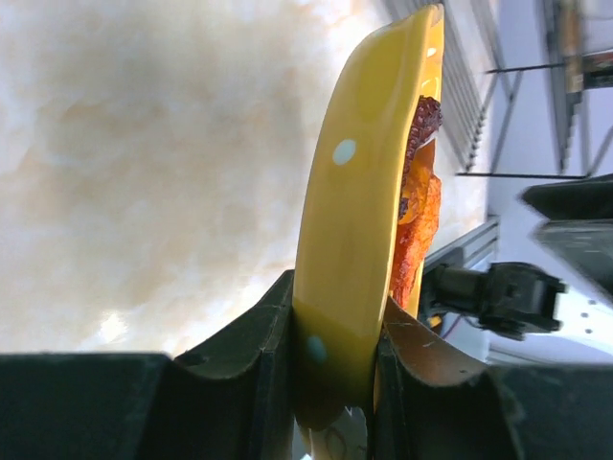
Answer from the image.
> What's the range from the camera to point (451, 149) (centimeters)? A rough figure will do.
57 cm
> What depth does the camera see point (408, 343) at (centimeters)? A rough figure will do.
8 cm
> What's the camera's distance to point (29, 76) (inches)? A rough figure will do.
7 in
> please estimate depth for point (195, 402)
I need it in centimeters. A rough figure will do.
4 cm
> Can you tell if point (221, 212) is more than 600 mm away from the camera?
No
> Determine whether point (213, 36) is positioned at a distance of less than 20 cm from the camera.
No
